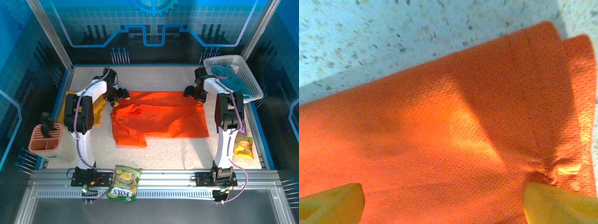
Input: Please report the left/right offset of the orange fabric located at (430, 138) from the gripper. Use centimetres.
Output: left by 0.7 cm
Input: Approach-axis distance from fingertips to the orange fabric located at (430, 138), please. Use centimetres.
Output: 1.8 cm
